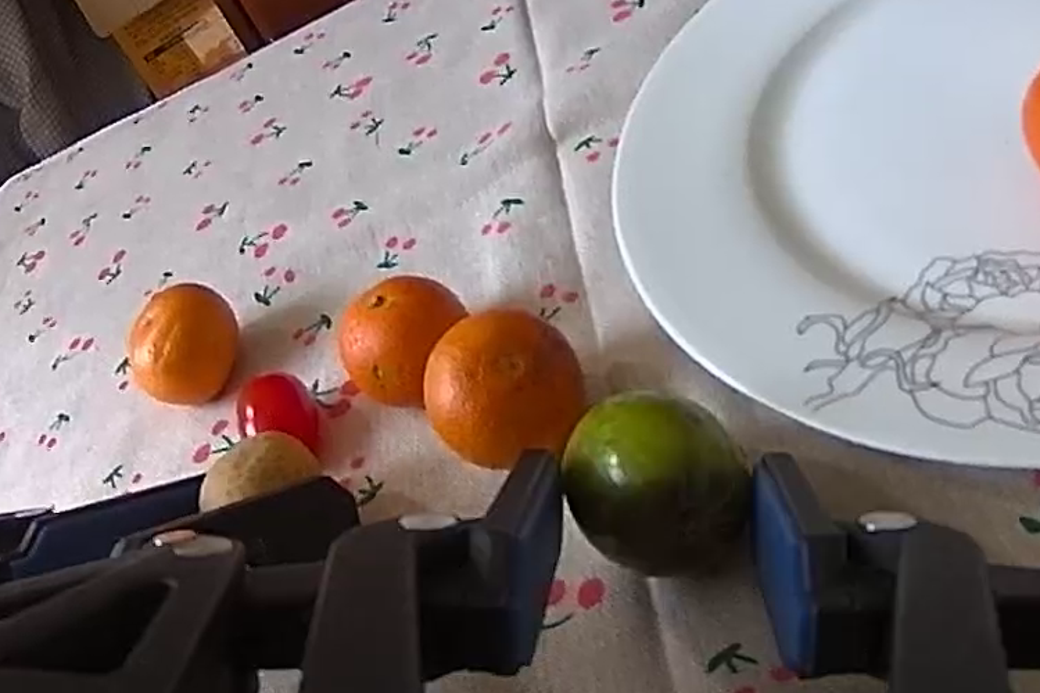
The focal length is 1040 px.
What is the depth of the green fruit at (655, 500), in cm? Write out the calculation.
Physical size ≈ 2.6 cm
Endpoints: (655, 392), (655, 575)
Size in the image = 575 - 392 = 183 px
Depth = focal length * physical size / size in the image = 1040 * 2.6 / 183 = 14.8 cm
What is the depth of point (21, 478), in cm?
25.9
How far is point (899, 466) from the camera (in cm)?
16.8
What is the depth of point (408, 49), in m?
0.36
